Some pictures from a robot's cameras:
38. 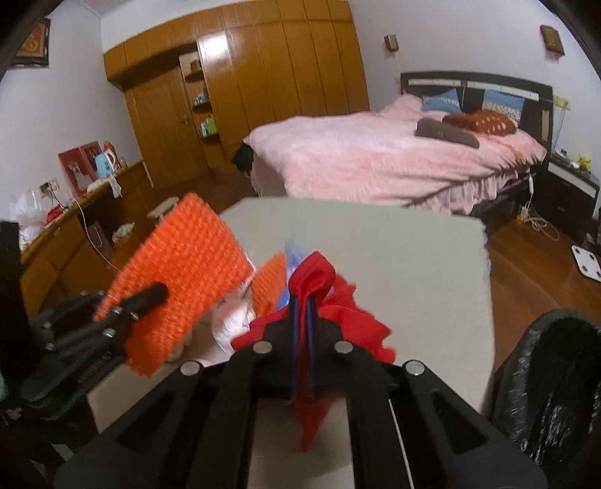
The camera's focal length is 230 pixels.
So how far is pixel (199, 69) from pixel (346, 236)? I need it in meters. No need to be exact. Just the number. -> 3.23
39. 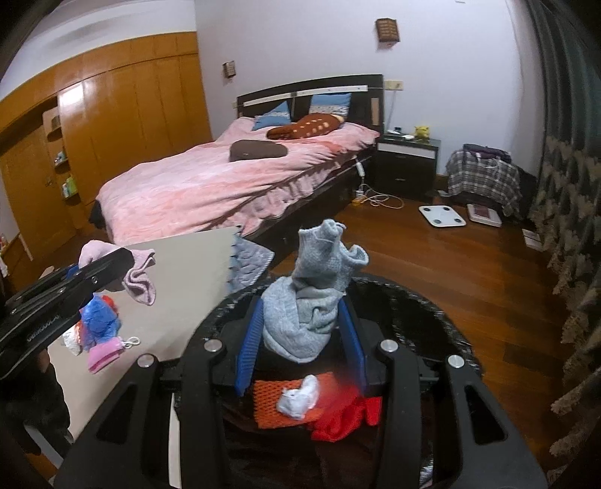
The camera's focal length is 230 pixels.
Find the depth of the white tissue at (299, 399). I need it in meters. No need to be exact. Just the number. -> 0.28
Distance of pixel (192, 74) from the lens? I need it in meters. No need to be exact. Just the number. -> 2.52
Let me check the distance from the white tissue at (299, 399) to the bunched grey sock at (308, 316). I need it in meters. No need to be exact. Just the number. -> 0.25
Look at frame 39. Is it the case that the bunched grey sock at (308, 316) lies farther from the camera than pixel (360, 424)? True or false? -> false
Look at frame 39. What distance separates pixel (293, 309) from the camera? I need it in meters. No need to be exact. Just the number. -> 0.12
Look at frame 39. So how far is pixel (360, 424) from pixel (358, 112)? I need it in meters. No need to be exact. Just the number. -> 2.14
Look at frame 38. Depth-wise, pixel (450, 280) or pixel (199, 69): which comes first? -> pixel (450, 280)
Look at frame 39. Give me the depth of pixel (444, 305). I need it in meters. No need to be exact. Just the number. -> 0.83
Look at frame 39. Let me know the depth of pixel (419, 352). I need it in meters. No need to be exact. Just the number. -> 0.27
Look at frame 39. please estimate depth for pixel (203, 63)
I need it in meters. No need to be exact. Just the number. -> 2.51
